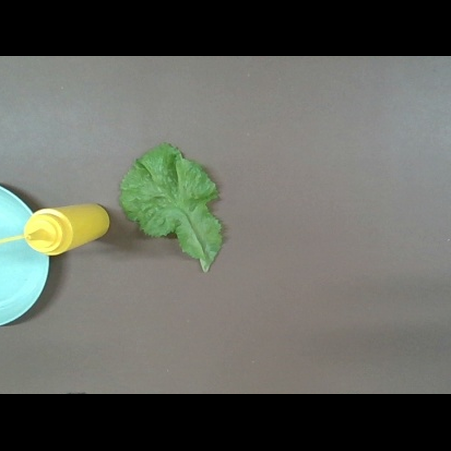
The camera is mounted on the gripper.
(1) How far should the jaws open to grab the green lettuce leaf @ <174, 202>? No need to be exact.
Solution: I'd say 10 cm.
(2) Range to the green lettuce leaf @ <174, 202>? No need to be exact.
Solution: Looks like 55 cm.
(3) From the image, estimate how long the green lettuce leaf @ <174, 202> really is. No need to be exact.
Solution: Roughly 15 cm at its longest.
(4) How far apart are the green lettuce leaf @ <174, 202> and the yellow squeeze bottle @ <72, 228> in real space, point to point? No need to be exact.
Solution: About 15 cm.
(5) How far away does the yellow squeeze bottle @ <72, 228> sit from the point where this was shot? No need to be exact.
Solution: The depth is 43 cm.
